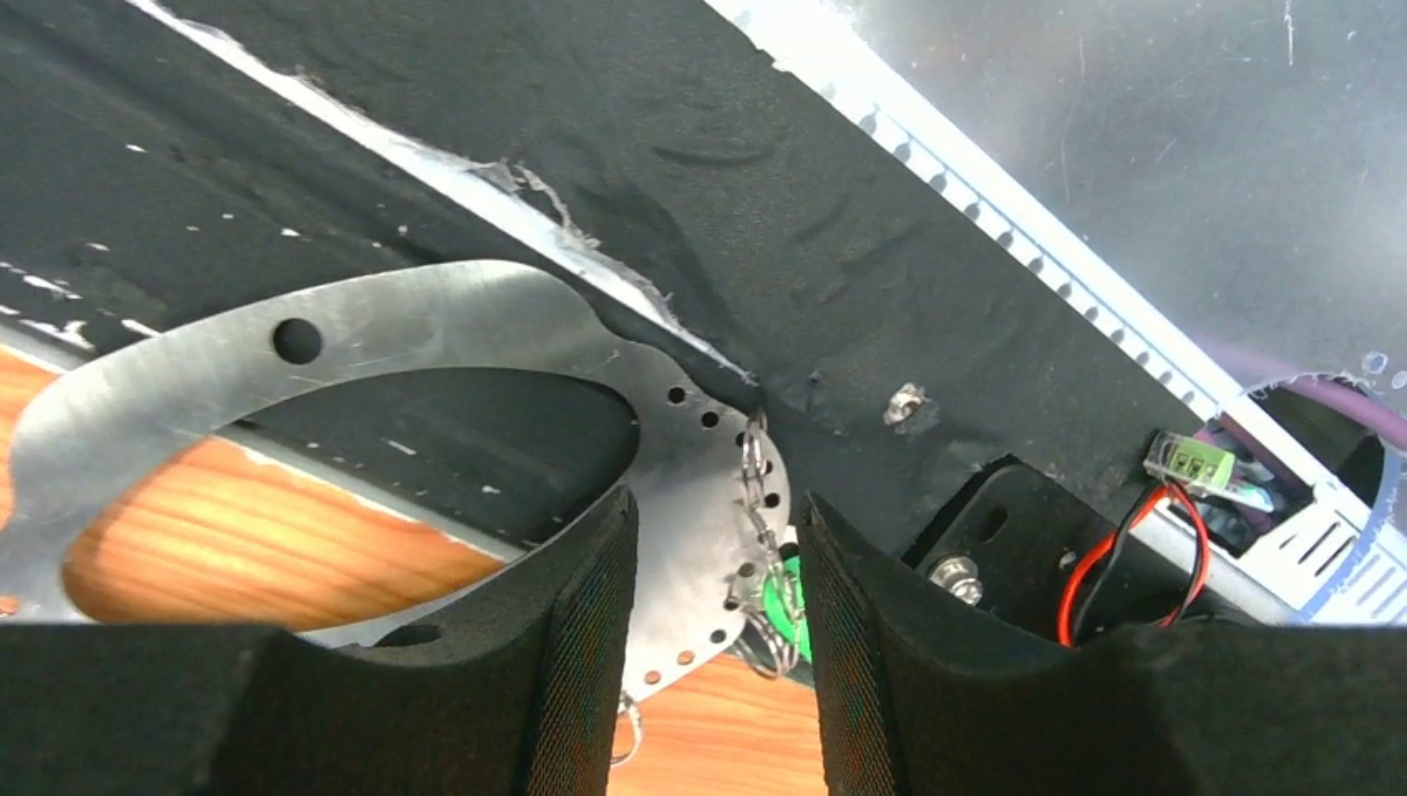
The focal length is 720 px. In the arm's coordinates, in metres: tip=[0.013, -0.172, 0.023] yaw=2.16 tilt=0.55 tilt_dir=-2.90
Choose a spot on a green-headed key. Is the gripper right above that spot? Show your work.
Green-headed key: pixel (775, 602)
Going straight down, the gripper lands at: (699, 460)
Offset right in the picture ≈ 0.020 m
Offset up in the picture ≈ -0.041 m
Picture right, in the arm's axes = (cos(yaw), sin(yaw)) = (cos(2.16), sin(2.16)) = (-0.556, 0.831)
Picture up, in the arm's axes = (-sin(yaw), cos(yaw)) = (-0.831, -0.556)
Move = offset right × picture right + offset up × picture up = 0.020 × (-0.556, 0.831) + (-0.041) × (-0.831, -0.556) = (0.023, 0.039) m
Goal = tip + move = (0.013, -0.172) + (0.023, 0.039) = (0.036, -0.133) m
Length of the move = √(0.023² + 0.039²) = 0.045 m
Lined up (within 0.02 m)? 0.045 ≥ 0.02, so no
